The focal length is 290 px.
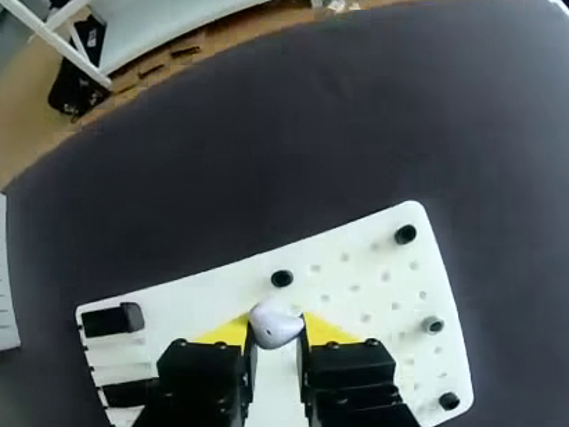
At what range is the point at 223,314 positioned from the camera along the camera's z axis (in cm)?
18.6

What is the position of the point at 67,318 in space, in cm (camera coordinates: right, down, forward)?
(-21.4, 10.4, 21.6)

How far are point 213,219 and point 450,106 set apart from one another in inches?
7.84

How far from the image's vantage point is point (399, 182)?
18.7 centimetres

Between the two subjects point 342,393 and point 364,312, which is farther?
point 364,312

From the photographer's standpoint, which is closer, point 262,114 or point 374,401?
point 374,401

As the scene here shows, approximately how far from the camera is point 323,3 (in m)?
1.101

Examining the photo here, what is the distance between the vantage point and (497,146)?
177 millimetres

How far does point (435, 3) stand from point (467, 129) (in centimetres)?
15.3

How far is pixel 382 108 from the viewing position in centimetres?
19.8

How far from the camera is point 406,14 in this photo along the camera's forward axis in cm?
21.2

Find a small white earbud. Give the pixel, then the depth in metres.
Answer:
[273, 325], 0.095 metres

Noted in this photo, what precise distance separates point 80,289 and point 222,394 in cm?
23.1

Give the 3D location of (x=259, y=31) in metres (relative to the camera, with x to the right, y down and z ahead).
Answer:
(-0.114, -0.827, 1.143)

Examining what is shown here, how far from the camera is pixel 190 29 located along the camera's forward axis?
1.089 meters

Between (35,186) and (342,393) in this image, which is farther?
(35,186)

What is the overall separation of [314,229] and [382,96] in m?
0.113

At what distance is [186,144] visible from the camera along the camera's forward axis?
0.728ft
